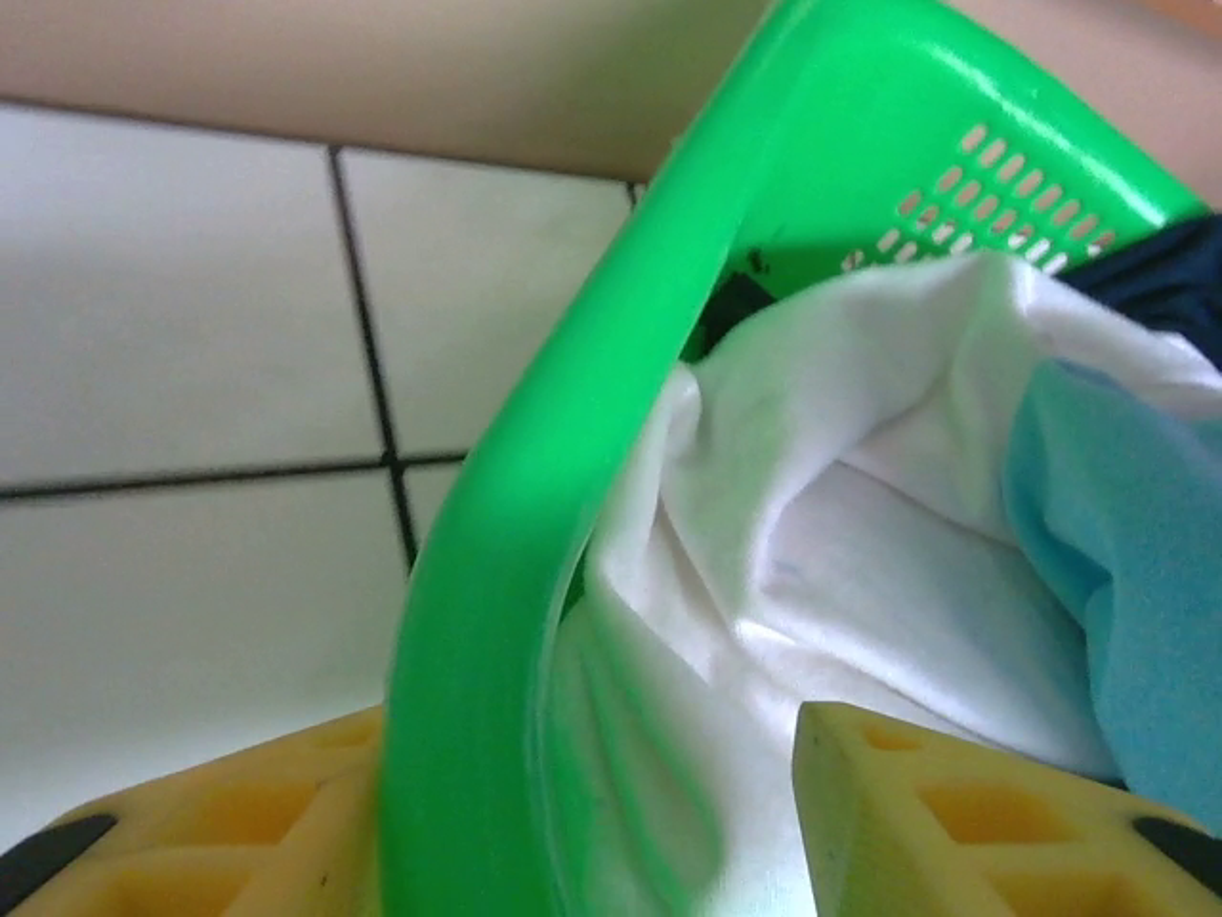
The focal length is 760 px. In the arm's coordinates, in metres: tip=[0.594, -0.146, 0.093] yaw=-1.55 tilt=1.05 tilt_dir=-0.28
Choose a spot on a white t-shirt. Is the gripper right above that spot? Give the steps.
White t-shirt: at (860, 478)
Where the gripper would land: (444, 797)
Gap right in the image: about 0.083 m
Gap up in the image: about 0.071 m
Image right, in the arm's axes = (cos(yaw), sin(yaw)) = (cos(-1.55), sin(-1.55)) = (0.021, -1.000)
Image up, in the arm's axes = (-sin(yaw), cos(yaw)) = (1.000, 0.021)
Move = gap right * image right + gap up * image up = 0.083 * (0.021, -1.000) + 0.071 * (1.000, 0.021) = (0.073, -0.082) m
Target = tip + move = (0.594, -0.146) + (0.073, -0.082) = (0.667, -0.228) m
Length of the move = sqrt(0.073^2 + (-0.082)^2) = 0.110 m
Lined up (within 0.02 m)? 0.110 >= 0.02, so no
